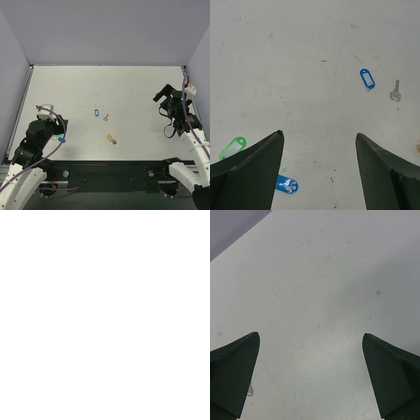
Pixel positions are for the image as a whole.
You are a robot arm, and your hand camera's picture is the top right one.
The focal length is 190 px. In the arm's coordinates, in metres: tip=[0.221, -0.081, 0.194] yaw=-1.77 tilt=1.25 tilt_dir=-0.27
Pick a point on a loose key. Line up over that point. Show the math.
Loose key: at (396, 91)
Where the gripper would land: (301, 161)
Gap right in the picture ≈ 0.196 m
Gap up in the picture ≈ 0.155 m
Picture right, in the arm's axes = (cos(yaw), sin(yaw)) = (cos(-1.77), sin(-1.77)) = (-0.198, -0.980)
Picture up, in the arm's axes = (-sin(yaw), cos(yaw)) = (0.980, -0.198)
Move = gap right × picture right + gap up × picture up = 0.196 × (-0.198, -0.980) + 0.155 × (0.980, -0.198) = (0.113, -0.223) m
New position = tip + move = (0.221, -0.081) + (0.113, -0.223) = (0.334, -0.304) m
Length of the move = √(0.113² + (-0.223)²) = 0.250 m
Lined up before the move (within 0.02 m)? 0.250 ≥ 0.02, so no
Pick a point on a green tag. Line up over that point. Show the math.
Green tag: at (232, 148)
Where the gripper would land: (301, 161)
Gap right in the picture ≈ -0.116 m
Gap up in the picture ≈ 0.017 m
Picture right, in the arm's axes = (cos(yaw), sin(yaw)) = (cos(-1.77), sin(-1.77)) = (-0.198, -0.980)
Picture up, in the arm's axes = (-sin(yaw), cos(yaw)) = (0.980, -0.198)
Move = gap right × picture right + gap up × picture up = -0.116 × (-0.198, -0.980) + 0.017 × (0.980, -0.198) = (0.040, 0.110) m
New position = tip + move = (0.221, -0.081) + (0.040, 0.110) = (0.261, 0.029) m
Length of the move = √(0.040² + 0.110²) = 0.117 m
Lined up before the move (within 0.02 m)? 0.117 ≥ 0.02, so no
